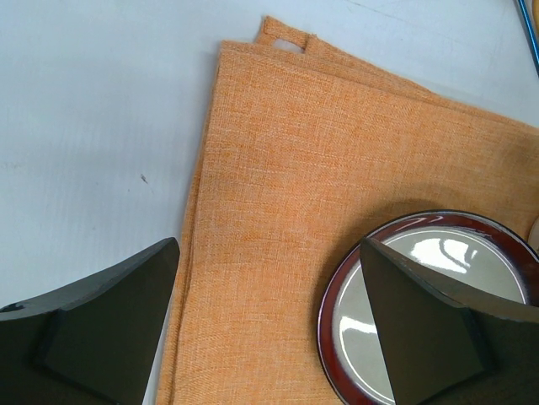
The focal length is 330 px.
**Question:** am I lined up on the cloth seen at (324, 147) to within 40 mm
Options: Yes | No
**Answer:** No

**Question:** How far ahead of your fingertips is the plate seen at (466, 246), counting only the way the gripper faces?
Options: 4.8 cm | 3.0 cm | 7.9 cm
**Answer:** 7.9 cm

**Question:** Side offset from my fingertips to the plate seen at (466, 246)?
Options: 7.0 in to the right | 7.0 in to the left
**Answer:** 7.0 in to the right

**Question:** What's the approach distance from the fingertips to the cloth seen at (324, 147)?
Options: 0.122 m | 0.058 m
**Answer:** 0.122 m

